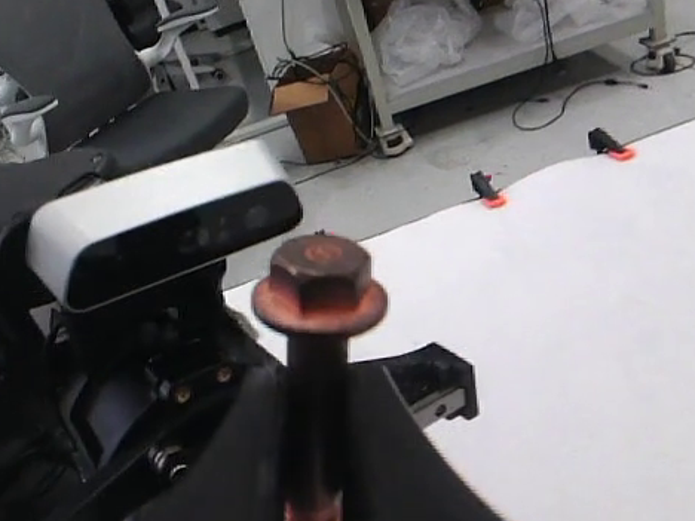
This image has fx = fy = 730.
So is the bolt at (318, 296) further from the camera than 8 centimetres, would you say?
Yep.
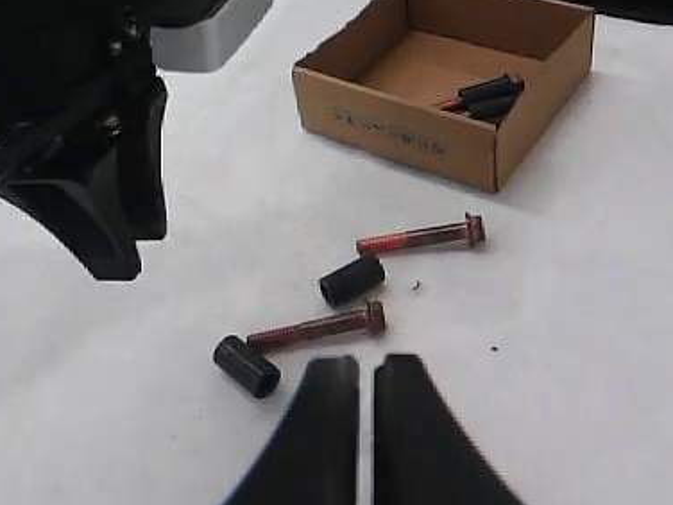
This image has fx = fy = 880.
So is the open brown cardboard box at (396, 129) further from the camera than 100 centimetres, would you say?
Nope.
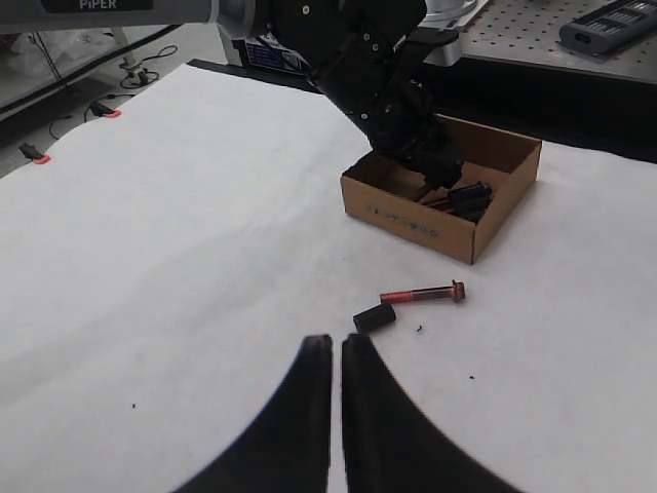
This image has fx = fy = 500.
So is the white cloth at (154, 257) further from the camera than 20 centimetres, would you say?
Yep.
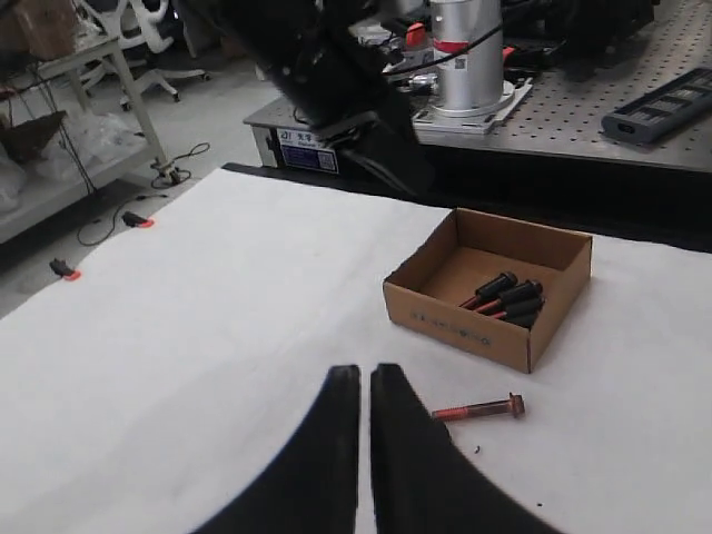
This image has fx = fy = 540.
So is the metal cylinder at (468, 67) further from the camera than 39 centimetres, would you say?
Yep.
